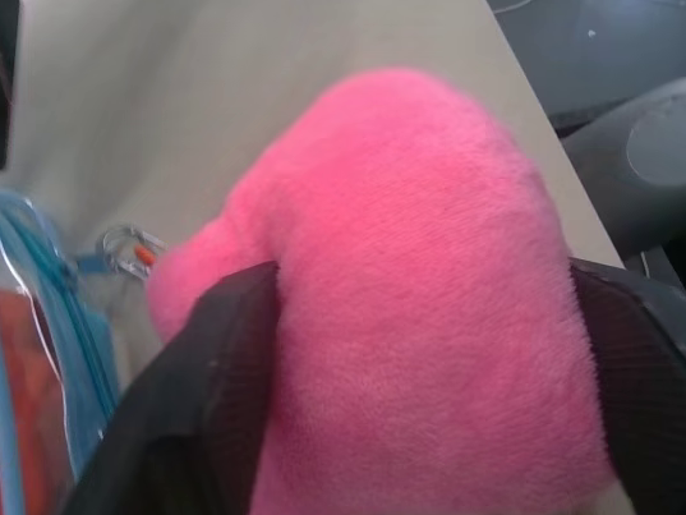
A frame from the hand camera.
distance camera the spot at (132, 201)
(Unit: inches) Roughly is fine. 6 in
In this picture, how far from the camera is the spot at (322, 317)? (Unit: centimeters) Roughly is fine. 9 cm
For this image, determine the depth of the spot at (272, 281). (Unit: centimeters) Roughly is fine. 9 cm
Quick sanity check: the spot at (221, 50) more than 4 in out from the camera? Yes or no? yes
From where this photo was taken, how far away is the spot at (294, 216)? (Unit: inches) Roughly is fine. 4 in
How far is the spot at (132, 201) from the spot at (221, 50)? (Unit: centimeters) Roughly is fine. 7 cm
